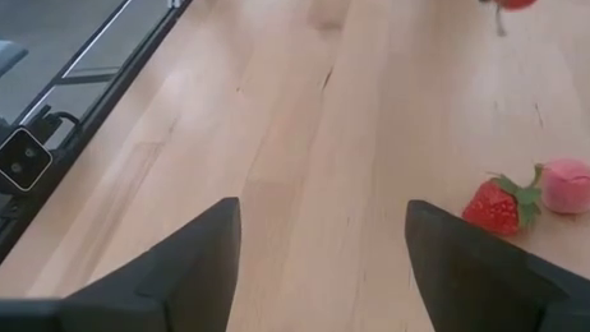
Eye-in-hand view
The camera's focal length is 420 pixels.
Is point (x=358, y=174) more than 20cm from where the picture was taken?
Yes.
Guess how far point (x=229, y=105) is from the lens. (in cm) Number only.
40
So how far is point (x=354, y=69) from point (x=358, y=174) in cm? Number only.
13
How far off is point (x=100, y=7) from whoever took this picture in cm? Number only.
307
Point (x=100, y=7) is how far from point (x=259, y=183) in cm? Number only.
334
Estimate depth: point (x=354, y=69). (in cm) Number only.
39
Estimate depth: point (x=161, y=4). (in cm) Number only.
60
